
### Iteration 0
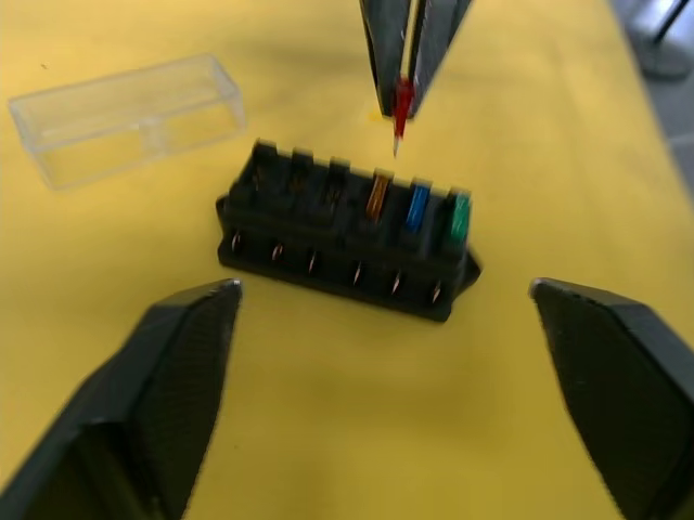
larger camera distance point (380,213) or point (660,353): point (380,213)
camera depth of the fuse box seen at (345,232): 0.155 m

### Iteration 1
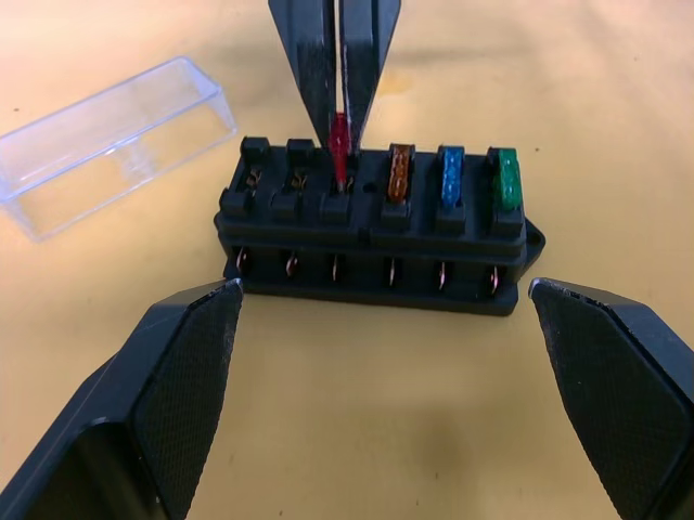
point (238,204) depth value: 0.126 m
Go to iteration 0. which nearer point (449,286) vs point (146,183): point (449,286)
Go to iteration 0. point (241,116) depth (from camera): 0.215 m

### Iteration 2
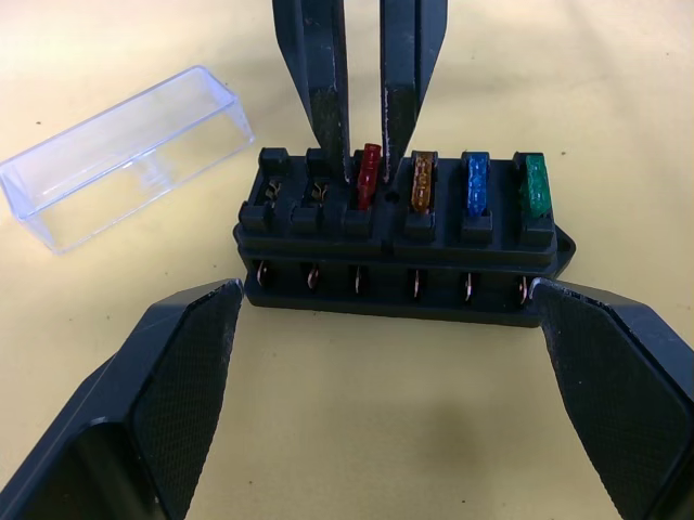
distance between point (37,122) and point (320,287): 0.180 m
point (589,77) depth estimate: 0.195 m
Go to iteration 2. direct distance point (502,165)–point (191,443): 0.116 m

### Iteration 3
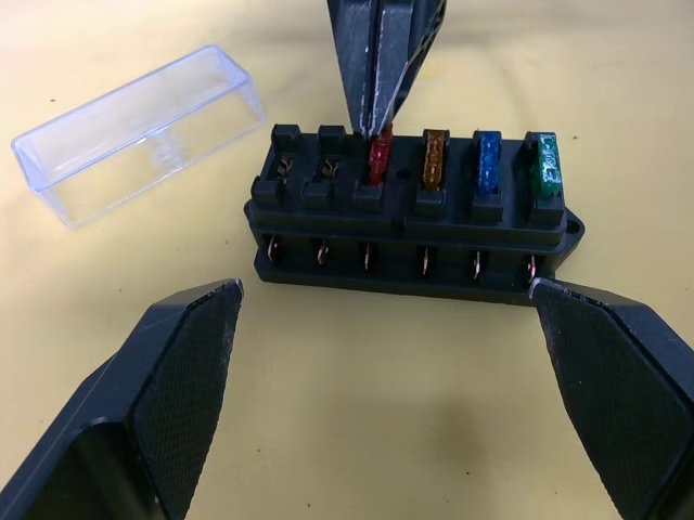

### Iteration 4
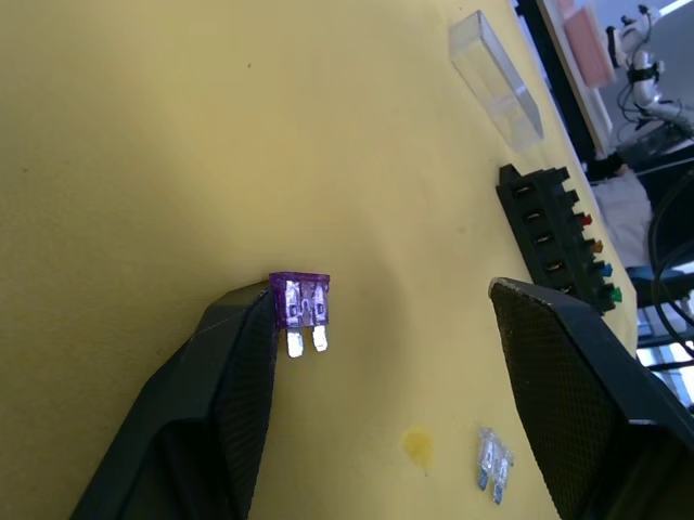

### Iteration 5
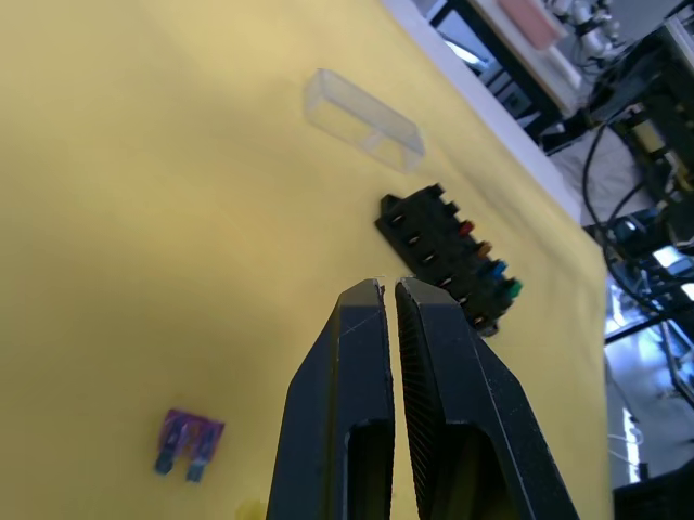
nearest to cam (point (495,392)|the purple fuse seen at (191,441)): point (495,392)
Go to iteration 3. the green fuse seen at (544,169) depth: 0.118 m
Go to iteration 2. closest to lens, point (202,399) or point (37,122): point (202,399)
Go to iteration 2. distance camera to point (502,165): 0.135 m
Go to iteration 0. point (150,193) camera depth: 0.188 m
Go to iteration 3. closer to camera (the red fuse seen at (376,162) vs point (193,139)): the red fuse seen at (376,162)
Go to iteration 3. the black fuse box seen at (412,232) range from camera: 0.125 m
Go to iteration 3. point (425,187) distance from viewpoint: 0.124 m
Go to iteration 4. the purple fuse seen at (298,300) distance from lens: 0.093 m
